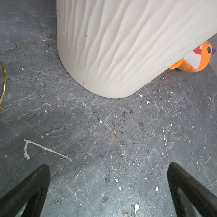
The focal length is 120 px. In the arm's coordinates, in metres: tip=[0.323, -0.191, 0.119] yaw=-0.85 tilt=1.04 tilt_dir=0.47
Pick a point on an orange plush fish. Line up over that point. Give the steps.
Orange plush fish: pixel (197, 60)
Going straight down, the gripper lands at: (79, 175)
Error right in the picture ≈ 0.292 m
Error up in the picture ≈ 0.272 m
Picture right, in the arm's axes = (cos(yaw), sin(yaw)) = (cos(-0.85), sin(-0.85)) = (0.660, -0.751)
Picture up, in the arm's axes = (-sin(yaw), cos(yaw)) = (0.751, 0.660)
Move = error right · picture right + error up · picture up = 0.292 · (0.660, -0.751) + 0.272 · (0.751, 0.660) = (0.397, -0.040) m
Goal = tip + move = (0.323, -0.191) + (0.397, -0.040) = (0.720, -0.231) m
Length of the move = √(0.397² + (-0.040)²) = 0.399 m
Lined up to begin with (within 0.02 m)? 0.399 ≥ 0.02, so no
